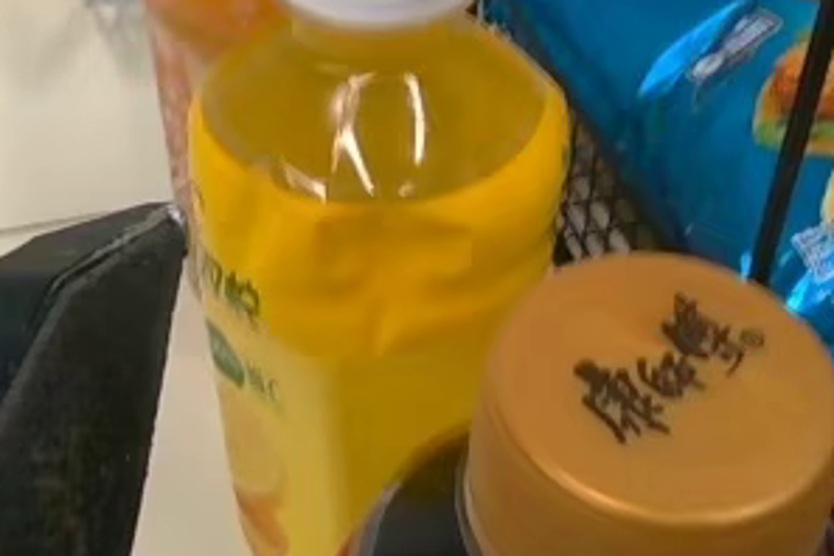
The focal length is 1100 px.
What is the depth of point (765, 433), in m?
0.08
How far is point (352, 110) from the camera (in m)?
0.16
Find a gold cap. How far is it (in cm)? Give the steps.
Location: (655, 453)
Opposite edges: (481, 407), (829, 507)
Size in the image = sqrt((829 - 481)^2 + (507 - 407)^2) = 362 px
True size ≈ 2.6 cm
Distance = focal length * true size / size in the image = 1100 * 2.6 / 362 = 7.9 cm
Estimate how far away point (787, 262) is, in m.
0.23
